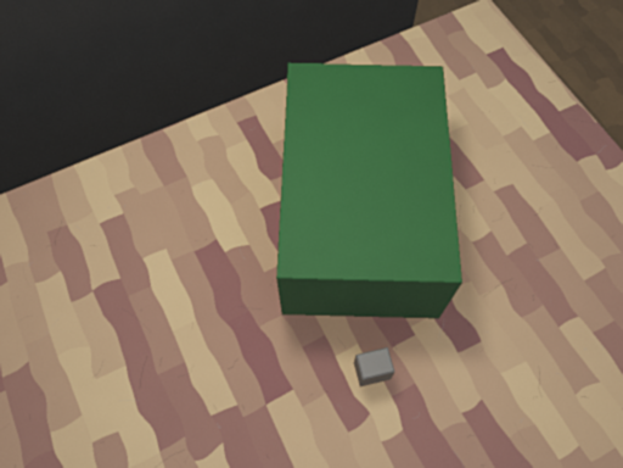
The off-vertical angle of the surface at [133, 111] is 0 degrees.
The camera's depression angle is 65 degrees.
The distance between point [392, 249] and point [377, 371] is 11.4 cm.
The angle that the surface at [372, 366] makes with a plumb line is 90 degrees.
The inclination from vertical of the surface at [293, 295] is 0 degrees.
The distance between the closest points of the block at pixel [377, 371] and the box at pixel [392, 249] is 3.9 cm.
